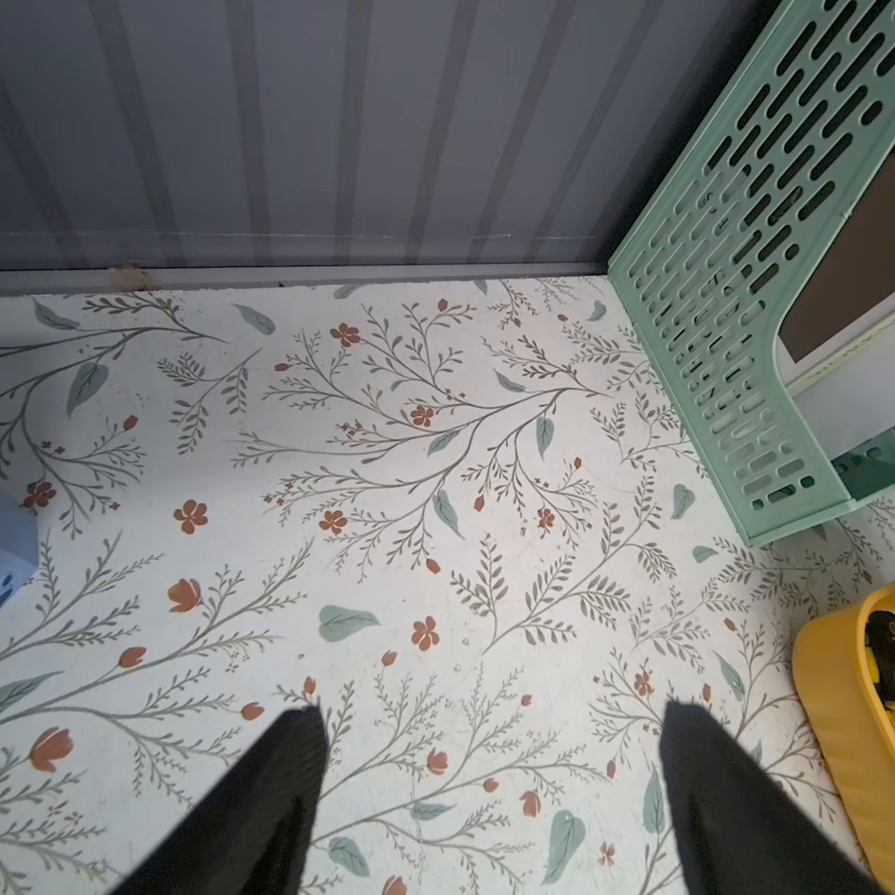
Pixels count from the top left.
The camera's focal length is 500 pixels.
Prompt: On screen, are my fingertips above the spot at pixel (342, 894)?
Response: yes

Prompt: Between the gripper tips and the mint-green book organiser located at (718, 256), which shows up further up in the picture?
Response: the mint-green book organiser located at (718, 256)

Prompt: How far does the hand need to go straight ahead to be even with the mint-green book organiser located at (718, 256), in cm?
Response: 31.0 centimeters

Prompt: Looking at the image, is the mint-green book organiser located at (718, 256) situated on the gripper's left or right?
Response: right

